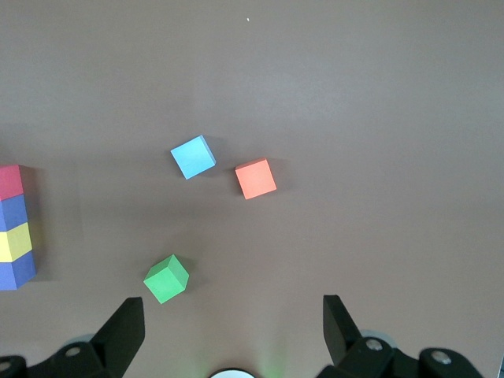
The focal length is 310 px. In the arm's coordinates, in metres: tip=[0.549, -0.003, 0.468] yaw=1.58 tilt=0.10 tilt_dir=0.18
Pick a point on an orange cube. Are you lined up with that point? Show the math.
Orange cube: pixel (254, 175)
Spot straight below the gripper: (241, 176)
Offset right in the picture ~ 0.024 m
Offset up in the picture ~ 0.002 m
Picture right, in the arm's axes = (cos(yaw), sin(yaw)) = (cos(1.58), sin(1.58)) = (-0.009, 1.000)
Picture up, in the arm's axes = (-sin(yaw), cos(yaw)) = (-1.000, -0.009)
Move = offset right * picture right + offset up * picture up = 0.024 * (-0.009, 1.000) + 0.002 * (-1.000, -0.009) = (-0.002, 0.024) m
Goal = tip + move = (0.549, -0.003) + (-0.002, 0.024) = (0.547, 0.021) m
Length of the move = sqrt((-0.002)**2 + 0.024**2) = 0.024 m
Lined up (within 0.02 m)? 0.024 >= 0.02, so no
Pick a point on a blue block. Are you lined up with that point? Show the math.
Blue block: pixel (193, 157)
Spot straight below the gripper: (241, 176)
Offset right in the picture ~ -0.088 m
Offset up in the picture ~ 0.038 m
Picture right, in the arm's axes = (cos(yaw), sin(yaw)) = (cos(1.58), sin(1.58)) = (-0.009, 1.000)
Picture up, in the arm's axes = (-sin(yaw), cos(yaw)) = (-1.000, -0.009)
Move = offset right * picture right + offset up * picture up = -0.088 * (-0.009, 1.000) + 0.038 * (-1.000, -0.009) = (-0.037, -0.088) m
Goal = tip + move = (0.549, -0.003) + (-0.037, -0.088) = (0.512, -0.091) m
Length of the move = sqrt((-0.037)**2 + (-0.088)**2) = 0.095 m
Lined up (within 0.02 m)? 0.095 >= 0.02, so no
